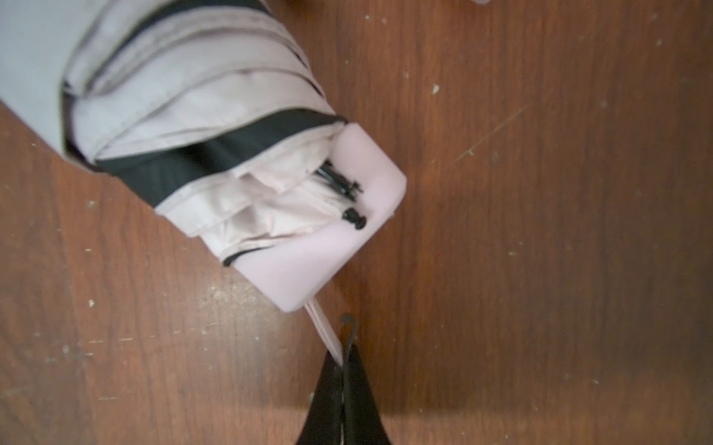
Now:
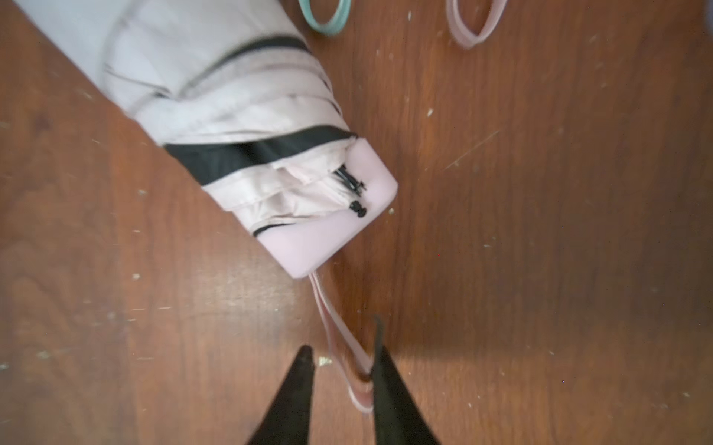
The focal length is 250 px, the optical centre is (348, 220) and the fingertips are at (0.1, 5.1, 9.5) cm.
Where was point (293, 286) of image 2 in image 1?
[276, 310]
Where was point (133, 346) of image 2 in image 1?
[93, 384]
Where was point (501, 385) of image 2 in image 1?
[533, 423]
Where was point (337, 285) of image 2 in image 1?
[328, 307]
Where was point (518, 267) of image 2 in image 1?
[553, 278]
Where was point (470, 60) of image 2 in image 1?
[485, 20]
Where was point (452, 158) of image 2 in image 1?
[466, 146]
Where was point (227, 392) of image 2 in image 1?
[204, 435]
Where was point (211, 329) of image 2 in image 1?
[182, 362]
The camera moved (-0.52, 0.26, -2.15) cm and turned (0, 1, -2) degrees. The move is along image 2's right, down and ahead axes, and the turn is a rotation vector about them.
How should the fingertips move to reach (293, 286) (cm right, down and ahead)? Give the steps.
Match in image 1: (276, 310)
Lens distortion: small
With the camera's turn undone = (276, 310) rotated by (0, -1, 2) degrees = (268, 308)
Parallax in x = 268 - 293 = -25 px
Pixels from centre = 268 - 348 = -80 px
Depth = (focal length * move right - pixels from centre * move ahead) / parallax = (250 * (-0.52) - (-80) * (-2.15)) / (-25) = (-130 - 172) / (-25) = -302 / (-25) = 12.1 cm
Right of the camera ~ -2.6 cm
Down from the camera ~ 3.0 cm
Offset = (right, down, depth) - fingertips = (-2.6, 3.0, 12.1) - (0.1, 5.1, 9.5) = (-2.7, -2.1, 2.6) cm
Between the fingers? no
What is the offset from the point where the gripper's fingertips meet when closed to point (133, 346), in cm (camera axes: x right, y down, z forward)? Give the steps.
Match in image 1: (93, 384)
Lens distortion: small
With the camera's turn undone = (93, 384) rotated by (0, -1, 2) degrees = (78, 378)
Parallax in x = 78 - 133 = -55 px
Pixels from centre = 78 - 348 = -270 px
Depth = (focal length * move right - pixels from centre * move ahead) / parallax = (250 * (-0.52) - (-270) * (-2.15)) / (-55) = (-130 - 580.5) / (-55) = -710.5 / (-55) = 12.9 cm
Right of the camera ~ -11.1 cm
Down from the camera ~ 6.1 cm
Offset = (right, down, depth) - fingertips = (-11.1, 6.1, 12.9) - (0.1, 5.1, 9.5) = (-11.2, 1.0, 3.4) cm
Between the fingers? no
